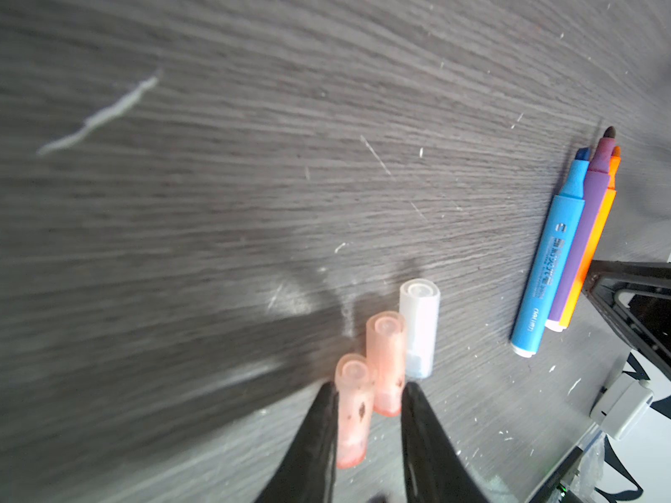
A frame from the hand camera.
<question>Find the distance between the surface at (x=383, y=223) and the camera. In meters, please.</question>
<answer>Depth: 0.097 meters.</answer>
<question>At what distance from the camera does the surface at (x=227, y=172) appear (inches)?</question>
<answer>Close to 2.8 inches.</answer>
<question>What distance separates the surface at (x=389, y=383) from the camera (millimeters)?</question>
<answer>Its depth is about 104 millimeters.</answer>
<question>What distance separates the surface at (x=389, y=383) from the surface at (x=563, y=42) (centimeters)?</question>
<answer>Straight line: 15.9 centimeters.</answer>
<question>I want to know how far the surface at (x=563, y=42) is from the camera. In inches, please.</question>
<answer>It's about 4.5 inches away.</answer>
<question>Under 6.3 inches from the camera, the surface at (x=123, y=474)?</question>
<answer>Yes.</answer>
